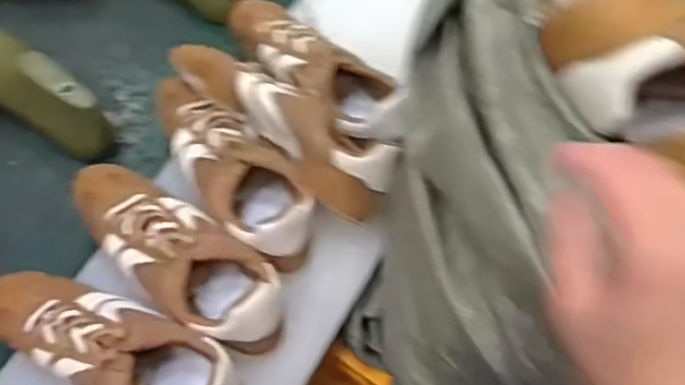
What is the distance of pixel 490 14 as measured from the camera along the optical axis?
1.602ft

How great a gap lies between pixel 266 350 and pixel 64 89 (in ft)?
1.140

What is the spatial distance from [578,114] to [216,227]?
0.328 metres

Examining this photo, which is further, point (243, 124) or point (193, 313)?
point (243, 124)

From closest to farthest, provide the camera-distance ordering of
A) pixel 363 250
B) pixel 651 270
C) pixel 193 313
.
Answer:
pixel 651 270
pixel 193 313
pixel 363 250

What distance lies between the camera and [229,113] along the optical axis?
0.699m

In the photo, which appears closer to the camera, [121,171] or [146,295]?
[146,295]

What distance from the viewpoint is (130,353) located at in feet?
1.757

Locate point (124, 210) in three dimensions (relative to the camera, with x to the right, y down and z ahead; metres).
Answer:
(-0.211, 0.017, 0.633)

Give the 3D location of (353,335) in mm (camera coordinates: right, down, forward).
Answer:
(9, 155, 724)

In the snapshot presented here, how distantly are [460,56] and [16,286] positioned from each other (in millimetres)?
419

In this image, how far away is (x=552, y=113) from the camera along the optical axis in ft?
1.517

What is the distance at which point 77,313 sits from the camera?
574mm

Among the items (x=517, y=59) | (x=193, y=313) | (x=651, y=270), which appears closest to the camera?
(x=651, y=270)

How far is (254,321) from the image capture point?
0.580m

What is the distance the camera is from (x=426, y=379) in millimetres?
635

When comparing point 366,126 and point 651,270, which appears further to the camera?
point 366,126

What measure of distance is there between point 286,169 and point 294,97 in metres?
0.071

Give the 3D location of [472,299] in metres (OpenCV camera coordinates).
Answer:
(0.094, 0.081, 0.515)

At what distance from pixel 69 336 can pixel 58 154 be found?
0.974 ft

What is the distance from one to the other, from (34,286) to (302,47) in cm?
36.6

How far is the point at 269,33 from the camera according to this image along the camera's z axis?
0.756 m

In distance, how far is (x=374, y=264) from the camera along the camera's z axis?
0.697 metres
